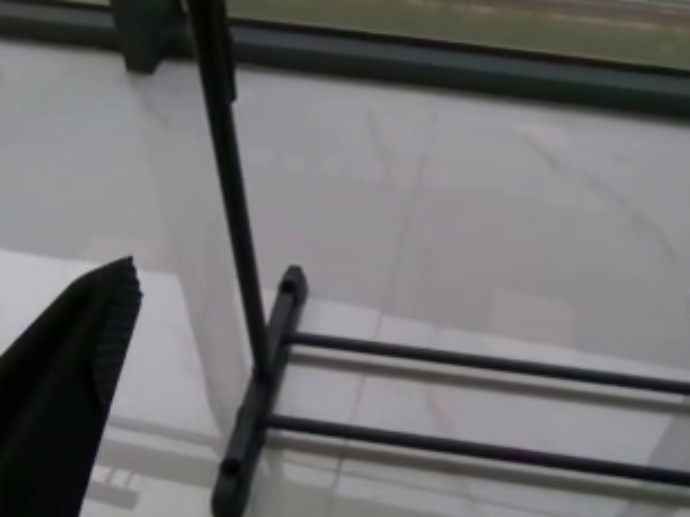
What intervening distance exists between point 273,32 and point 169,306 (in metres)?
0.73

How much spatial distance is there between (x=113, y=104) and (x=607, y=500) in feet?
3.80

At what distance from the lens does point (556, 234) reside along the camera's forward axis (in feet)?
4.00

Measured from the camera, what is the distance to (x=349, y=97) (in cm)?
150.1

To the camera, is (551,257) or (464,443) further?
(551,257)

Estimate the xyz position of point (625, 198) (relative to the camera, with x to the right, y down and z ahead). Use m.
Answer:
(0.494, -0.103, 1.282)

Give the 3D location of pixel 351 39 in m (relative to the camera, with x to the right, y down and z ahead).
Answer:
(0.016, -0.453, 1.544)

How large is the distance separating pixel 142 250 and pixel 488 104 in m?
0.74

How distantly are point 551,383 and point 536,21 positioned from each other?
0.79 metres

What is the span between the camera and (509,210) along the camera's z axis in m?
1.26

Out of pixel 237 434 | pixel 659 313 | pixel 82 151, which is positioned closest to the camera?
pixel 237 434

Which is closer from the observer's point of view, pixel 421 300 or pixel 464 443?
pixel 464 443

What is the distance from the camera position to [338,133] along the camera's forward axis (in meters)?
1.42

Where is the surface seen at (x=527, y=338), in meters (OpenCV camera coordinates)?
(0.267, 0.118, 1.062)

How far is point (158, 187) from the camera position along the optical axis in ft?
4.27

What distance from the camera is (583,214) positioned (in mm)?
1254

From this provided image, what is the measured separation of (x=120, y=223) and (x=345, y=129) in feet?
1.51

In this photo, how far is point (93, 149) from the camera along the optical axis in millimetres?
1378

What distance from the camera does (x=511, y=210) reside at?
1259 millimetres

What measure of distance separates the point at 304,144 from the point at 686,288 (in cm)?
70.8

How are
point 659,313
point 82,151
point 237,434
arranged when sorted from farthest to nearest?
point 82,151, point 659,313, point 237,434

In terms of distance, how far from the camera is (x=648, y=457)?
0.92m

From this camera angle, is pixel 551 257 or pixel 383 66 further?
pixel 383 66
